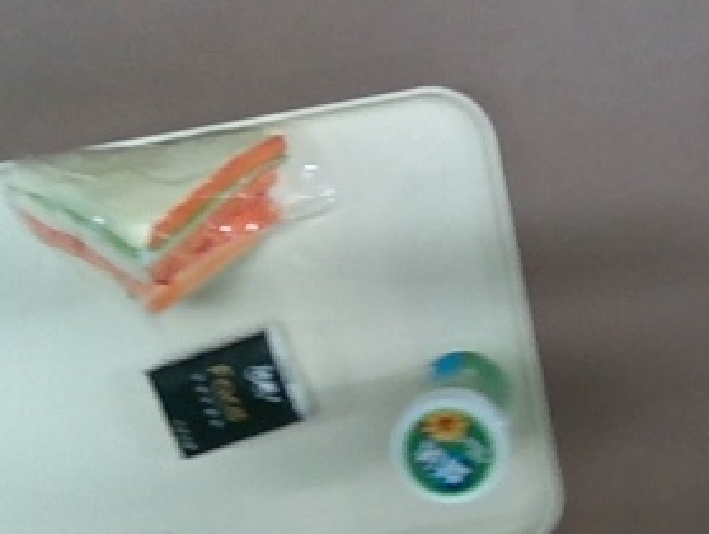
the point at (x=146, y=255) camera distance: 0.46 m
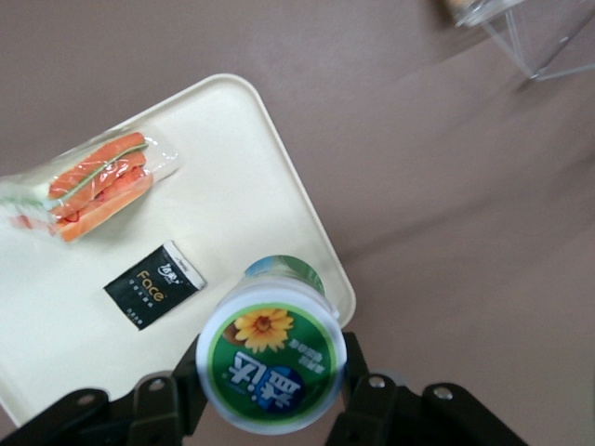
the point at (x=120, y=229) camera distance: 0.35 m
